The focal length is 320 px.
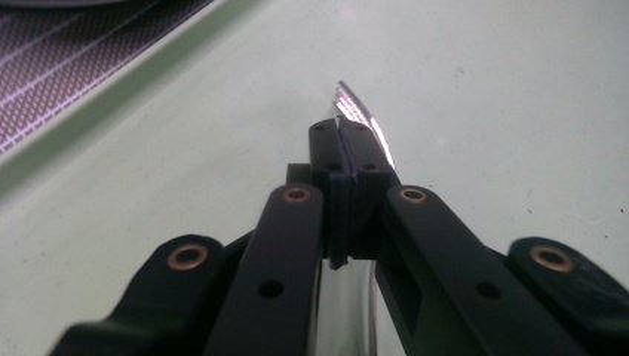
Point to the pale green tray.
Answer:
(481, 89)

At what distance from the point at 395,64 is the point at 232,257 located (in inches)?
4.59

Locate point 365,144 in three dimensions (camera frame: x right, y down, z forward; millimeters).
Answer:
(15, -10, 94)

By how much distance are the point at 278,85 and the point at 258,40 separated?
0.068 feet

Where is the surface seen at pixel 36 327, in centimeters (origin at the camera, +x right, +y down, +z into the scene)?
(-8.6, 4.6, 9.8)

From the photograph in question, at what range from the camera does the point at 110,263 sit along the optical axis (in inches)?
4.17

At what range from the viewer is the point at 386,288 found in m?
0.083

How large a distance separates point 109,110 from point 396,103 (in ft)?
0.368

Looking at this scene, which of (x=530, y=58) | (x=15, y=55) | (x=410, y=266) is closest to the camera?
(x=410, y=266)

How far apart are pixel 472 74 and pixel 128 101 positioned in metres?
0.149

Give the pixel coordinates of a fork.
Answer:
[364,117]

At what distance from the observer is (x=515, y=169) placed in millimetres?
148

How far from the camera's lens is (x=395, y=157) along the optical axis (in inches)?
5.35

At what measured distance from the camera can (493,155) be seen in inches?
5.77

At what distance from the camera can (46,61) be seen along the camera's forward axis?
116 millimetres

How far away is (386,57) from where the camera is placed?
0.473 feet

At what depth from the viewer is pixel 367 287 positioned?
0.402 feet

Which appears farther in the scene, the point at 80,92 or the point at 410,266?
the point at 80,92

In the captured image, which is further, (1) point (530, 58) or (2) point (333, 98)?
(1) point (530, 58)
